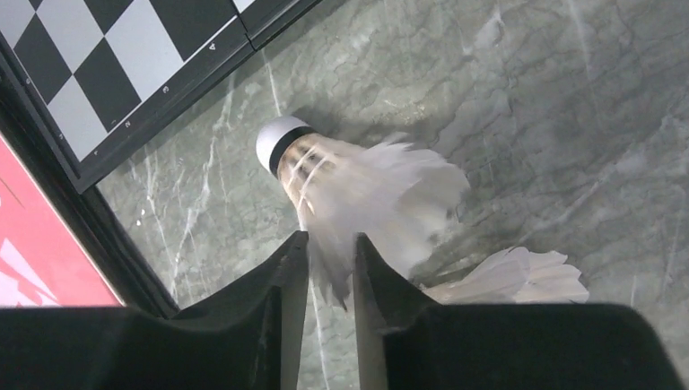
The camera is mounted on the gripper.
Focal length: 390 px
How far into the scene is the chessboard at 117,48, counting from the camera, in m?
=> About 0.183 metres
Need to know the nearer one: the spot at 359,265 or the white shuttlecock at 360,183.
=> The spot at 359,265
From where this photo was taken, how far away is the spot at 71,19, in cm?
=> About 18.9 centimetres
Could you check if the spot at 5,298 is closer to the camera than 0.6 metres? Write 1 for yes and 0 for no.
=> 1
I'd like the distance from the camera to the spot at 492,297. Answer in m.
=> About 0.140 metres
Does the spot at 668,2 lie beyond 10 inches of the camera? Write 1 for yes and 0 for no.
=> 0
